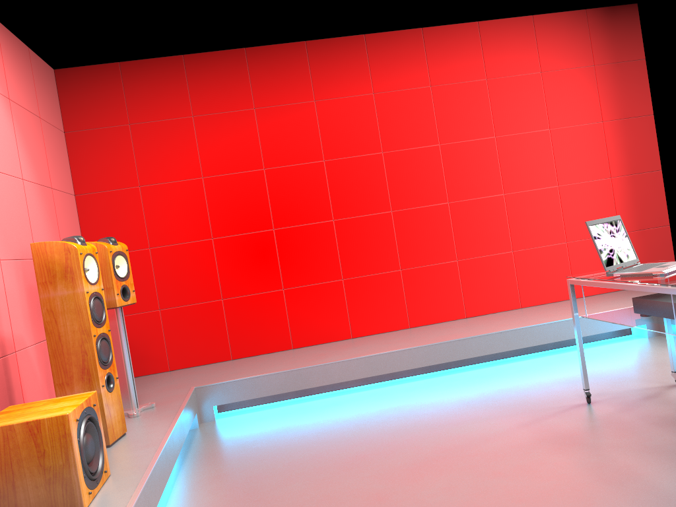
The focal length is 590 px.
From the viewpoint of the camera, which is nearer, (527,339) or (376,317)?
(527,339)

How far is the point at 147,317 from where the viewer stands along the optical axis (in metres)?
4.68

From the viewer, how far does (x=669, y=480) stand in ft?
7.12

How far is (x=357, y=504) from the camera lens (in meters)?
2.38

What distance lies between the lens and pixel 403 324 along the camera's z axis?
4941 millimetres

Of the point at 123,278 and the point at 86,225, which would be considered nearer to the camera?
the point at 123,278

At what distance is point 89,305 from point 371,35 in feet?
10.8

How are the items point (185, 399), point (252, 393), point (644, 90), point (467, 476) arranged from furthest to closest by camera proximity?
point (644, 90) > point (252, 393) > point (185, 399) > point (467, 476)

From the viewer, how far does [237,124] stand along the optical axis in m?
4.77

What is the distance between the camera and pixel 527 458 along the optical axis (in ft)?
8.42

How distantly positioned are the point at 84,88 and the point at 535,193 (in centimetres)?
383

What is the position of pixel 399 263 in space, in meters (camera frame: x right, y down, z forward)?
(0.51, 0.09, 4.93)

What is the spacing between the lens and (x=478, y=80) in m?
5.03

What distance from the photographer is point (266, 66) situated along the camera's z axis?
189 inches

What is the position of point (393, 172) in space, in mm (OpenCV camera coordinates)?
(470, -681, 4931)

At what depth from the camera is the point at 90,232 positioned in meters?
4.62

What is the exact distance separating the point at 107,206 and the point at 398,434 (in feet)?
9.66

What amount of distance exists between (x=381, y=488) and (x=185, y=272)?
2.76 m

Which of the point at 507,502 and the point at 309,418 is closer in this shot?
the point at 507,502

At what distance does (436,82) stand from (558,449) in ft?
10.9

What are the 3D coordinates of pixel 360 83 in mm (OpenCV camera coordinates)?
(190, -1422, 4896)

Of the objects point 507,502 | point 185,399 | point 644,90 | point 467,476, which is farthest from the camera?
point 644,90

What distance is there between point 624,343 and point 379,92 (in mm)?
2748
